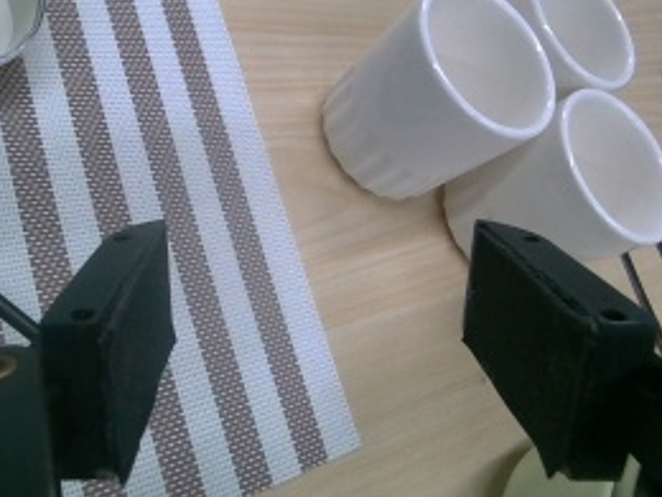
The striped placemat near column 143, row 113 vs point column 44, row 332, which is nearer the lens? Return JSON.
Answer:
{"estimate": "point column 44, row 332"}
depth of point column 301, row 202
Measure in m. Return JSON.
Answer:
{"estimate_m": 0.220}
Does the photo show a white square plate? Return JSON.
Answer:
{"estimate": false}
